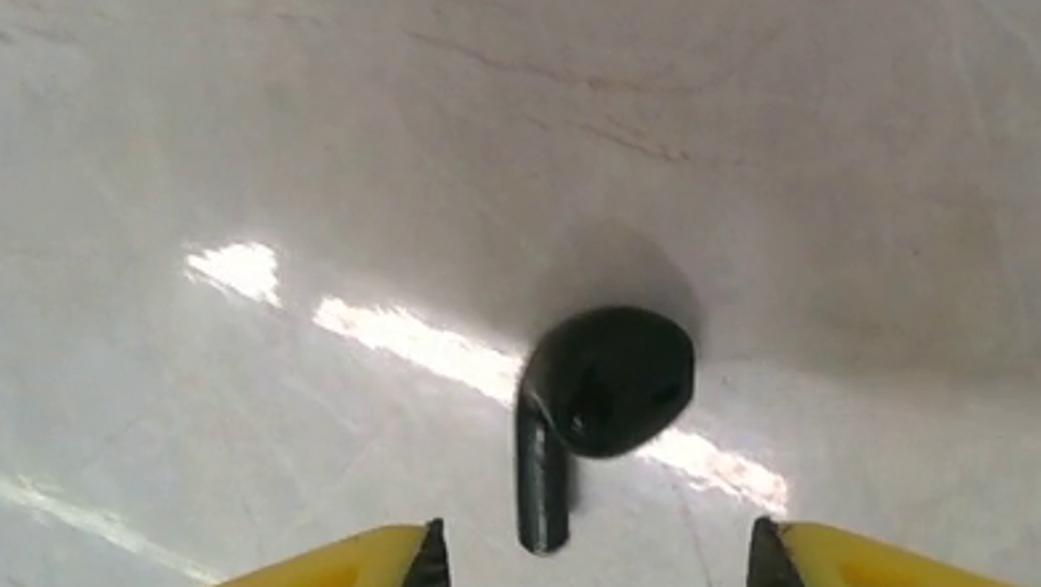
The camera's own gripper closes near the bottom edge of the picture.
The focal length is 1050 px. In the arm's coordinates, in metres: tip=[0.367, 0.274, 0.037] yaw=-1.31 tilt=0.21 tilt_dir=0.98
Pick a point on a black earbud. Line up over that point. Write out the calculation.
Black earbud: pixel (606, 381)
Going straight down, the gripper lands at: (617, 472)
Error right in the image ≈ -0.001 m
Error up in the image ≈ 0.012 m
Image right, in the arm's axes = (cos(yaw), sin(yaw)) = (cos(-1.31), sin(-1.31)) = (0.258, -0.966)
Image up, in the arm's axes = (-sin(yaw), cos(yaw)) = (0.966, 0.258)
Move = error right × image right + error up × image up = -0.001 × (0.258, -0.966) + 0.012 × (0.966, 0.258) = (0.011, 0.004) m
New position = tip + move = (0.367, 0.274) + (0.011, 0.004) = (0.378, 0.278) m
Length of the move = √(0.011² + 0.004²) = 0.012 m
Already lined up (within 0.02 m)? 0.012 < 0.02, so yes
